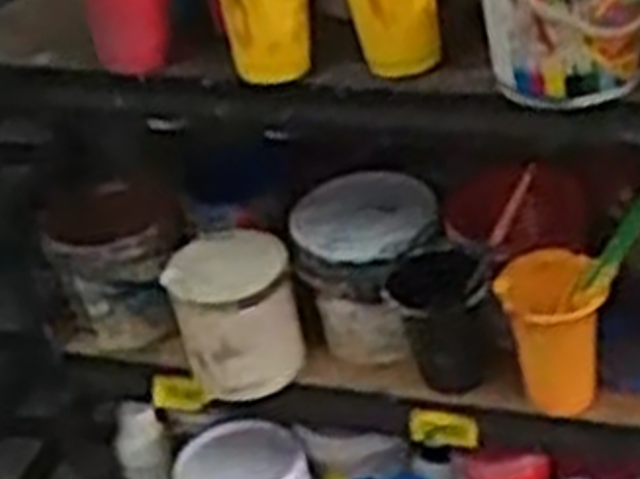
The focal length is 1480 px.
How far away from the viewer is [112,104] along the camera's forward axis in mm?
1120

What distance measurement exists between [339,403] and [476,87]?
357 millimetres

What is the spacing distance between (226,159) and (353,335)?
18.2 centimetres

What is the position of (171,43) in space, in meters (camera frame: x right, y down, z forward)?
(-0.118, -0.155, 1.183)

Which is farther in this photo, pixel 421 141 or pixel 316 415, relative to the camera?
pixel 316 415

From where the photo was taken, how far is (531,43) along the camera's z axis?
2.964ft

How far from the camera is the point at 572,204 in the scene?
42.42 inches

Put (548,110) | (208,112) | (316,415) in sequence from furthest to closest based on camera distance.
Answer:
(316,415) > (208,112) > (548,110)

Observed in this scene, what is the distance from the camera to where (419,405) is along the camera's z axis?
1.166 meters

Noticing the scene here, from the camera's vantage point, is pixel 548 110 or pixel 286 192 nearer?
pixel 548 110

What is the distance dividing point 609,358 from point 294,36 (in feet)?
1.141

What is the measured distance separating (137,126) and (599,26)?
15.64 inches

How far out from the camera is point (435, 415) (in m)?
1.175

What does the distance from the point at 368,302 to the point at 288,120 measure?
0.604ft

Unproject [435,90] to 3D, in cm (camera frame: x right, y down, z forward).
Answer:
(7.8, -10.1, 100.0)

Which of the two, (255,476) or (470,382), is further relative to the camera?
(255,476)

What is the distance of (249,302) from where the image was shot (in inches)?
45.49

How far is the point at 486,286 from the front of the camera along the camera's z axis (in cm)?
110.0

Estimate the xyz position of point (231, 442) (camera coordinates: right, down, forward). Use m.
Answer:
(-0.081, 0.189, 1.386)

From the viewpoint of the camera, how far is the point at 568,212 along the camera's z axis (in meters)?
1.082

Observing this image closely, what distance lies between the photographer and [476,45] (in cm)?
99.2

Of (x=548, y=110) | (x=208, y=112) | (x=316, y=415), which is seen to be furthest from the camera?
(x=316, y=415)

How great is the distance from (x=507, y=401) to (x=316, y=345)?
0.164 m
